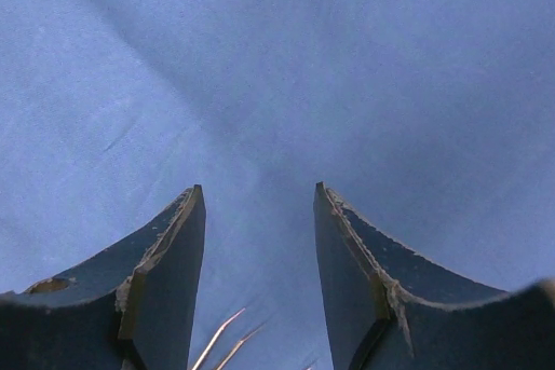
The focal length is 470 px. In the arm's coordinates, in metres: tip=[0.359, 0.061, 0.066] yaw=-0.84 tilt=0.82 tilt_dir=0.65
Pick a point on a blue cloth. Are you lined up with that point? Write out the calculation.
Blue cloth: pixel (438, 46)
Spot straight below the gripper: (249, 174)
Offset right in the image ≈ 0.083 m
Offset up in the image ≈ 0.055 m
Image right, in the arm's axes = (cos(yaw), sin(yaw)) = (cos(-0.84), sin(-0.84)) = (0.667, -0.745)
Image up, in the arm's axes = (-sin(yaw), cos(yaw)) = (0.745, 0.667)
Move = offset right · image right + offset up · image up = 0.083 · (0.667, -0.745) + 0.055 · (0.745, 0.667) = (0.096, -0.025) m
Target = tip + move = (0.359, 0.061) + (0.096, -0.025) = (0.455, 0.036) m
Distance to move = √(0.096² + (-0.025)²) = 0.099 m
Lined up (within 0.02 m)? 0.099 ≥ 0.02, so no
